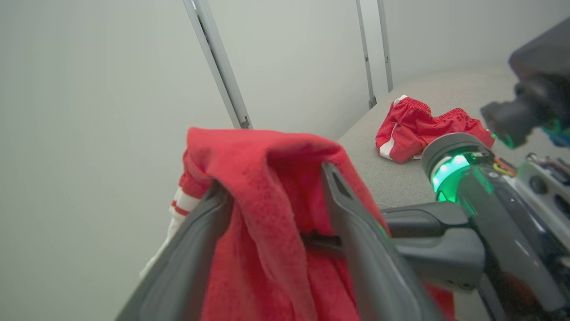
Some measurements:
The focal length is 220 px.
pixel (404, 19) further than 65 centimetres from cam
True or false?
true

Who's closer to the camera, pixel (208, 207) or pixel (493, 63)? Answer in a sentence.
Of pixel (208, 207) and pixel (493, 63), the lower depth value goes to pixel (208, 207).

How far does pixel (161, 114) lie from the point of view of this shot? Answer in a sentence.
Looking through the camera, pixel (161, 114) is about 56.2 centimetres away.

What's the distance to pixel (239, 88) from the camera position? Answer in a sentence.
Pixel (239, 88) sits 74.1 centimetres from the camera.

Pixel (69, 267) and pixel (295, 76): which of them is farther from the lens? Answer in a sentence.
Between pixel (295, 76) and pixel (69, 267), the one that lies farther from the camera is pixel (295, 76).

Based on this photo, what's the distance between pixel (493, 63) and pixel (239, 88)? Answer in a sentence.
As the crow flies, pixel (493, 63) to pixel (239, 88) is 109.6 centimetres.

